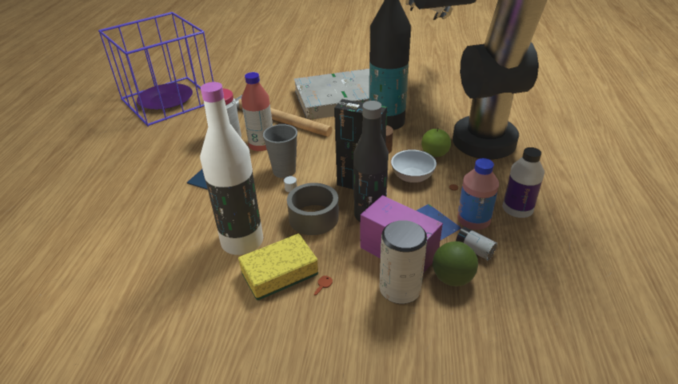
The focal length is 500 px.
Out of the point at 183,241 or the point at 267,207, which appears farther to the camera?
the point at 267,207

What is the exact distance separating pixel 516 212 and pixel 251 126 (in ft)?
1.873

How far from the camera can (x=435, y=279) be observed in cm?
81.4

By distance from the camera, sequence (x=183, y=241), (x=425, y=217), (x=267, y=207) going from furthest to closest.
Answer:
1. (x=267, y=207)
2. (x=183, y=241)
3. (x=425, y=217)

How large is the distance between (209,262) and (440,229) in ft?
1.293

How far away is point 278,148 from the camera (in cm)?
98.2

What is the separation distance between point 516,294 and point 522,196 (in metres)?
0.194

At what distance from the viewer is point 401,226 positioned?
73.7 centimetres

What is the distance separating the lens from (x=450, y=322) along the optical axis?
747mm

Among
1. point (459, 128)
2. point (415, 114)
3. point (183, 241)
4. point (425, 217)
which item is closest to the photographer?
point (425, 217)

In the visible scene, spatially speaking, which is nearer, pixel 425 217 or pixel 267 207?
pixel 425 217

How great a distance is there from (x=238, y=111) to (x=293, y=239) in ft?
1.761

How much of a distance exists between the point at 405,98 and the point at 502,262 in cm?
46.9

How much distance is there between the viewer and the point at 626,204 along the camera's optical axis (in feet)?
3.110

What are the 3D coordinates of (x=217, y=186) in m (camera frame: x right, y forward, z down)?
(-0.189, 0.776, -0.009)

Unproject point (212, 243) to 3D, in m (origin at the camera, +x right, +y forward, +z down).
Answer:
(-0.226, 0.892, 0.092)

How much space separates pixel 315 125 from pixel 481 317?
593 millimetres

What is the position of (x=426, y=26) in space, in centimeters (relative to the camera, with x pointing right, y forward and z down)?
(29.5, 168.2, -55.6)

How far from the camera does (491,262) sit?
840 mm

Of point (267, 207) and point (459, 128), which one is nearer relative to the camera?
point (267, 207)

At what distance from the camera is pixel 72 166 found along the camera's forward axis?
109.1 cm

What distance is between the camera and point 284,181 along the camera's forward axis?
3.265ft

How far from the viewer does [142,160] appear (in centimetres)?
110.2
